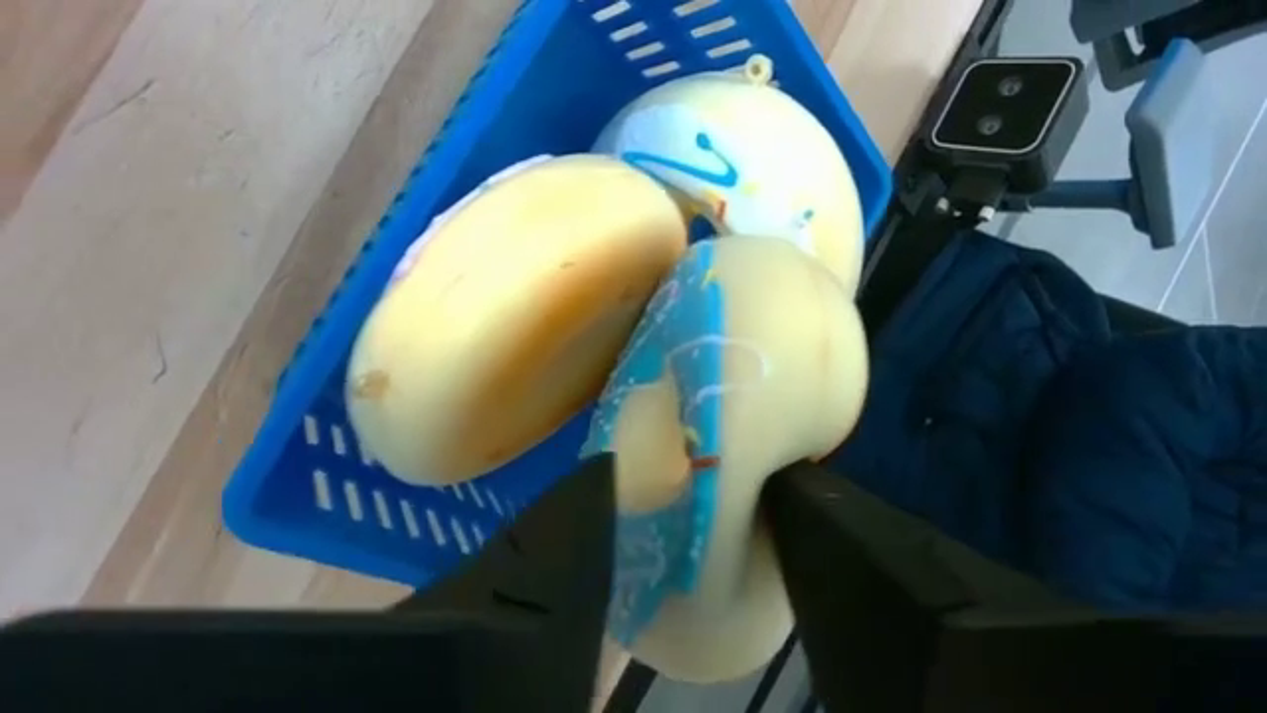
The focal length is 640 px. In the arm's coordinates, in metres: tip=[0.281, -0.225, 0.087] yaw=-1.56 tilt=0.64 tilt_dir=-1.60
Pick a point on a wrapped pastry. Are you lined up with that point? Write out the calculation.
Wrapped pastry: pixel (743, 428)
Going straight down, the gripper lands at: (472, 330)
Offset right in the image: about -0.004 m
Offset up in the image: about 0.015 m (as if seen from straight overhead; perspective puts the point's pixel below the landing spot)
Image right, in the arm's axes = (cos(yaw), sin(yaw)) = (cos(-1.56), sin(-1.56)) = (0.011, -1.000)
Image up, in the arm's axes = (-sin(yaw), cos(yaw)) = (1.000, 0.011)
Move = offset right * image right + offset up * image up = -0.004 * (0.011, -1.000) + 0.015 * (1.000, 0.011) = (0.015, 0.004) m
Goal = tip + move = (0.281, -0.225) + (0.015, 0.004) = (0.296, -0.221) m
Distance to move = sqrt(0.015^2 + 0.004^2) = 0.016 m
Lined up (within 0.02 m)? 0.016 < 0.02, so yes
